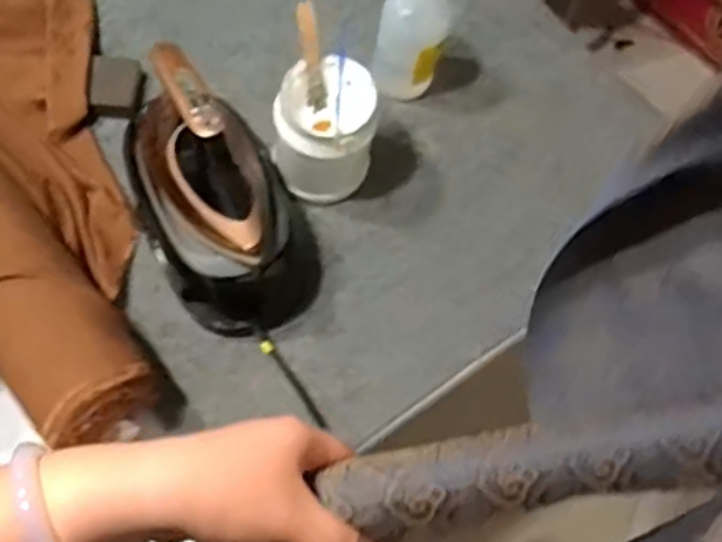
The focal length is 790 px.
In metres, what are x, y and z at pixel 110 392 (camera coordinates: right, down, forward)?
(-0.238, 0.116, 0.723)

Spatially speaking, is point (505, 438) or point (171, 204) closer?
point (505, 438)

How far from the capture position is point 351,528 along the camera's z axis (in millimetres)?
399

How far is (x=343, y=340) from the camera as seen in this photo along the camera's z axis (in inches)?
35.30

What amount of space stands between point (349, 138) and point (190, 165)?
0.563ft

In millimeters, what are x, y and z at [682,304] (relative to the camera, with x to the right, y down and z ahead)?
(218, 26, 568)

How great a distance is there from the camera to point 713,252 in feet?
1.919

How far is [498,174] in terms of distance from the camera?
1007mm

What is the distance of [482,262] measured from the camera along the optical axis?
943mm

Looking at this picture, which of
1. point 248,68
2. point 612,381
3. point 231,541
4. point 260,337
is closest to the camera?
point 231,541

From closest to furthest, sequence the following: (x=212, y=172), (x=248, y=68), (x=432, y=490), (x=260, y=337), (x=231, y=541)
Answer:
(x=231, y=541)
(x=432, y=490)
(x=212, y=172)
(x=260, y=337)
(x=248, y=68)

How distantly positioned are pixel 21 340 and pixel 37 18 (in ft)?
1.479

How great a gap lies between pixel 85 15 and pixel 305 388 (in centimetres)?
55.2

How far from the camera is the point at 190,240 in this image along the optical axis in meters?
0.801

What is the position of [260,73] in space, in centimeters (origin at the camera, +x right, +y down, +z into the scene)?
(-13.0, -24.5, 101.6)

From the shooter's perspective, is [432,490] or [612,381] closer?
[432,490]

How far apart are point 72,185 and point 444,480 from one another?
2.130ft

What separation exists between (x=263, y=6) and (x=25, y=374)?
0.568 meters

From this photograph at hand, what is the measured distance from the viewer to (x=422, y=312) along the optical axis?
0.916 m

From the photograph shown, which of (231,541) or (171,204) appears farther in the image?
(171,204)

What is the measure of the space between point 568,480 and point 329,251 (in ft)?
1.789

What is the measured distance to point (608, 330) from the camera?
56.3 centimetres

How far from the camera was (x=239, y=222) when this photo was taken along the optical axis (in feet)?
2.554
